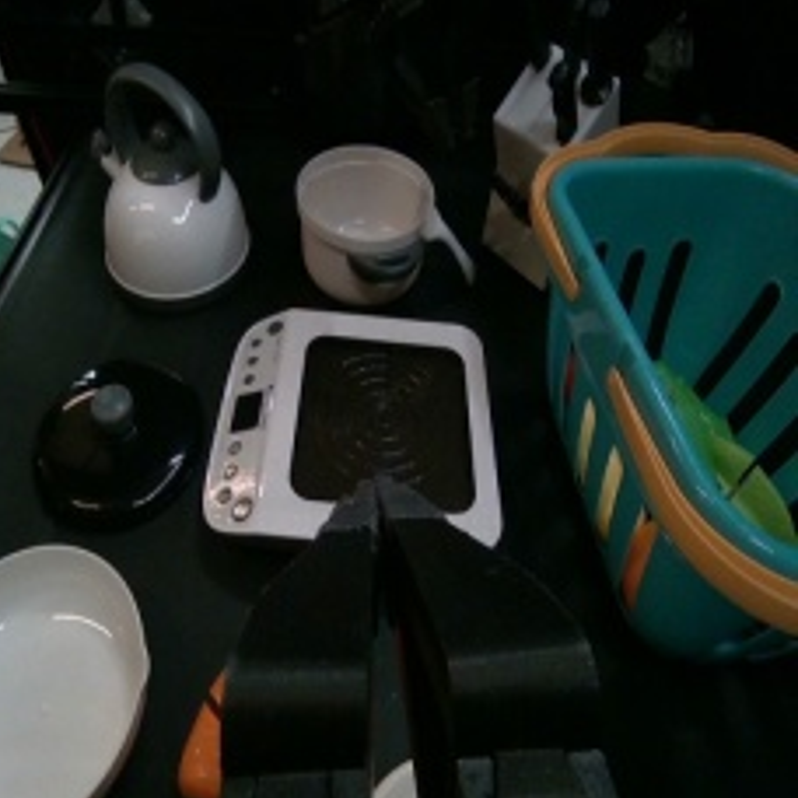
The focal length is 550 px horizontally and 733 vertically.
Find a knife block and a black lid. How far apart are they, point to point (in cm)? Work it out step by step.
Knife block: at (526, 120), depth ≈ 41.9 cm
Black lid: at (124, 439), depth ≈ 35.2 cm
Difference in the image plane ≈ 33.5 cm
Depth difference = 41.9 − 35.2 = 6.7 cm
Distance = √(difference in the image plane² + depth difference²) = √(33.5² + 6.7²) = 34.2 cm
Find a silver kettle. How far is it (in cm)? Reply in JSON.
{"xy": [173, 222], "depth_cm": 42.1}
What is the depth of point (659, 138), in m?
0.366
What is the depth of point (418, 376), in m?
0.386
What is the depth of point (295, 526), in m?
0.317
